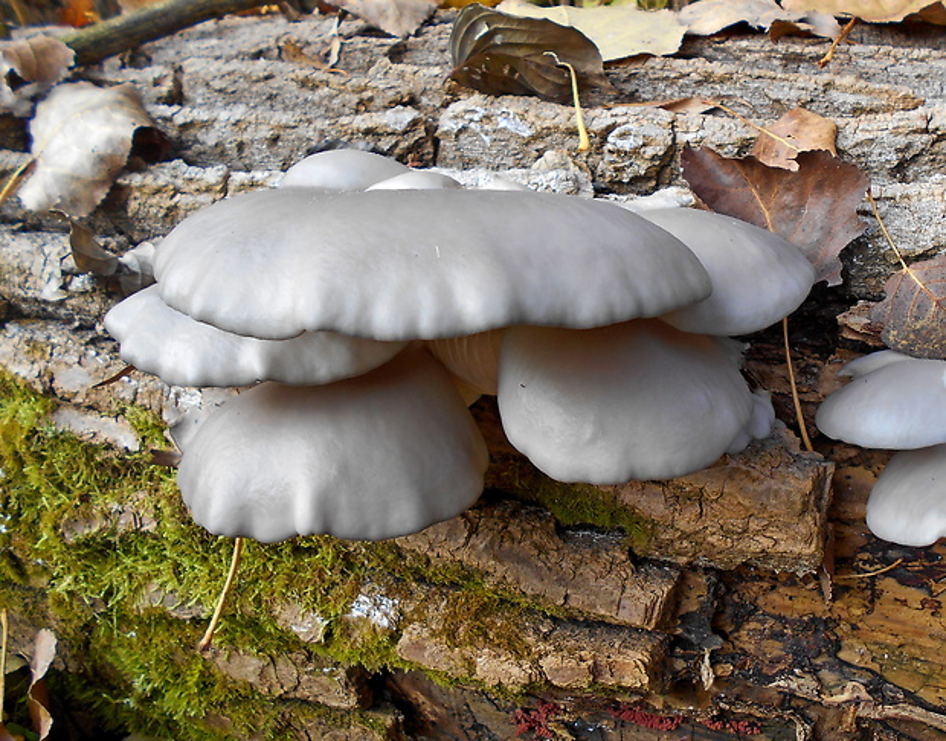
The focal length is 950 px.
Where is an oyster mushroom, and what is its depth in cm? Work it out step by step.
Pixel: (336, 456)
Edges: (177, 481), (479, 435)
Span in the image = √((479 - 177)² + (481 - 435)²) = 305 px
Actual span ≈ 7.8 cm
Distance = focal length × actual span / span in the image = 950 × 7.8 / 305 = 24.3 cm
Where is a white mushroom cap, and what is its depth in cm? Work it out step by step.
Pixel: (420, 266)
Edges: (154, 266), (704, 270)
Span in the image = √((704 - 154)² + (270 - 266)²) = 550 px
Actual span ≈ 11.5 cm
Distance = focal length × actual span / span in the image = 950 × 11.5 / 550 = 19.9 cm
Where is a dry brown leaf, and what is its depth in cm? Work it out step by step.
Pixel: (786, 200)
Edges: (682, 163), (862, 227)
Span in the image = √((862 - 682)² + (227 - 163)²) = 191 px
Actual span ≈ 5.7 cm
Distance = focal length × actual span / span in the image = 950 × 5.7 / 191 = 28.4 cm
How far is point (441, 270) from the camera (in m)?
0.19
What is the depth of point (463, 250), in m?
0.20
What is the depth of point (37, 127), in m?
0.37
